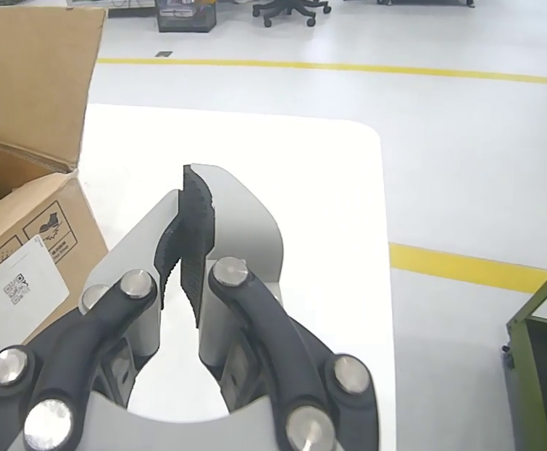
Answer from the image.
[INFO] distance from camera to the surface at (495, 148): 1.7 m.
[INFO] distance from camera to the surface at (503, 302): 1.2 m.
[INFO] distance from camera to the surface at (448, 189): 1.5 m.
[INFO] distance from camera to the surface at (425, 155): 1.6 m.
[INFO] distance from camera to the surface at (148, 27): 2.7 m.
